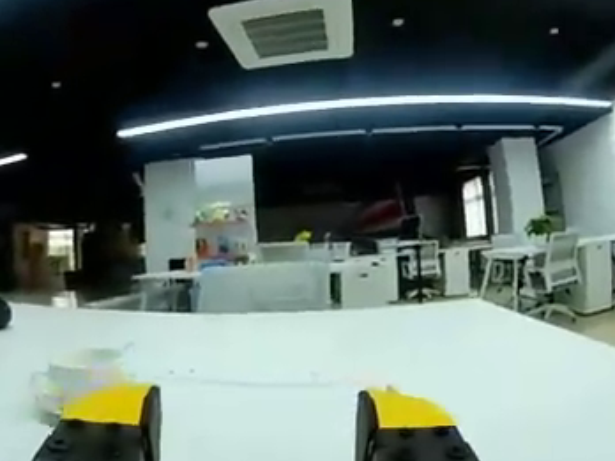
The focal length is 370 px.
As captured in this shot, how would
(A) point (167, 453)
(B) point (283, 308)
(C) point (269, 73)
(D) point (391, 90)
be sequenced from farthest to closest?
(D) point (391, 90), (C) point (269, 73), (B) point (283, 308), (A) point (167, 453)

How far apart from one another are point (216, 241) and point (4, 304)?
134.84 inches

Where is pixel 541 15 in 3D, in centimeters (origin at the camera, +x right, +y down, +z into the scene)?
(200.5, -170.2, 223.9)

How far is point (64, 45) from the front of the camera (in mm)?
2206

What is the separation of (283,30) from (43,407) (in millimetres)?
2622

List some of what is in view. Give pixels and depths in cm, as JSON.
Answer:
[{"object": "cup", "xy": [80, 373], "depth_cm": 34.0}]

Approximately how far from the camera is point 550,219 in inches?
152.80

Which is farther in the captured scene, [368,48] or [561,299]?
[561,299]

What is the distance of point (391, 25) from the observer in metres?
2.560

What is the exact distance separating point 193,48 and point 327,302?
2450 mm

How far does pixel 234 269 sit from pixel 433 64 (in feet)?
9.801

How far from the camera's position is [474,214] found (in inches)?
217.37

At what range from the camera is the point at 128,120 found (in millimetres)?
3877

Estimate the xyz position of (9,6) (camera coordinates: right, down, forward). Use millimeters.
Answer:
(-1958, -1535, 1567)

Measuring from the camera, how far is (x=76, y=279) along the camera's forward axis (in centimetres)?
450.1

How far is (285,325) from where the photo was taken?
0.929 m

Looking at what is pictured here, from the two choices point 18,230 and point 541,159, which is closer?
point 18,230

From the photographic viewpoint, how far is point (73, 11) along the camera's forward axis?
6.111 ft
